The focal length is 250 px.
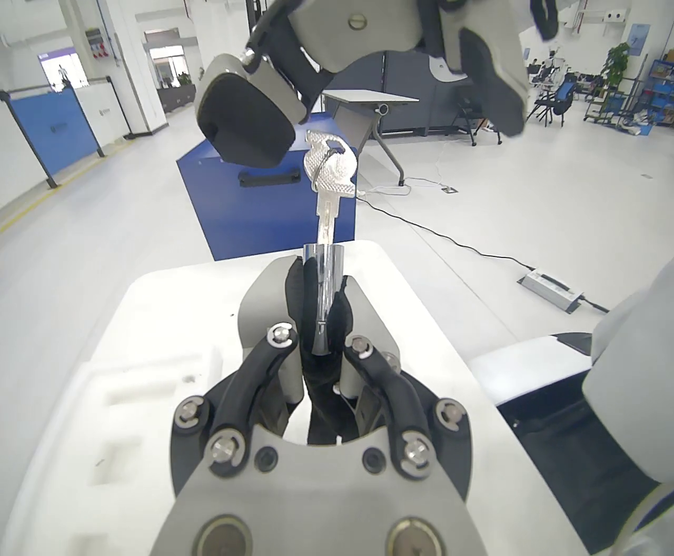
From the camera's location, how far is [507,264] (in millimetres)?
1517

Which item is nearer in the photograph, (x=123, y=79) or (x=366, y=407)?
(x=366, y=407)

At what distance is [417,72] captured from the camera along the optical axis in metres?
3.491

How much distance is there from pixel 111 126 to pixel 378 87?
15.994ft

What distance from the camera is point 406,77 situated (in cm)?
350.6

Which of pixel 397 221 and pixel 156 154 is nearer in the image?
pixel 397 221

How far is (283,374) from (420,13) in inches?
5.76

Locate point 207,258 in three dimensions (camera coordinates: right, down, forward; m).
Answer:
(-0.772, -0.162, 1.675)

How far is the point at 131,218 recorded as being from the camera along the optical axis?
2216mm

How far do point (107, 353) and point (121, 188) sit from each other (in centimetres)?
338.7

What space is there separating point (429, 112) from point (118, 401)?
5001 millimetres

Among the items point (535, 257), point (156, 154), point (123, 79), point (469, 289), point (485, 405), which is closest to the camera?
point (485, 405)

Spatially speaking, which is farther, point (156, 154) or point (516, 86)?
point (156, 154)

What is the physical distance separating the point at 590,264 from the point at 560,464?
1.596m

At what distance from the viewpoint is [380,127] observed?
3.953 meters

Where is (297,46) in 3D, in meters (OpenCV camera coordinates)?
(-0.012, -0.117, 0.119)

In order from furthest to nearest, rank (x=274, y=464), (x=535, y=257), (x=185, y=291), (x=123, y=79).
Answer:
(x=123, y=79) → (x=535, y=257) → (x=185, y=291) → (x=274, y=464)

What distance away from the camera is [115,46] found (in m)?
3.858

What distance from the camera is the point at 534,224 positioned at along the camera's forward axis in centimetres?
187.3

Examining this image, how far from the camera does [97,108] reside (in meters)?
4.006

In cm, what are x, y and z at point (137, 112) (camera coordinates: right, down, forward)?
(-374.9, -344.9, 479.9)

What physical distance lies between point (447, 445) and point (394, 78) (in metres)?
4.680

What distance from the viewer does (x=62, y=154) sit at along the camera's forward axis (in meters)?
3.274
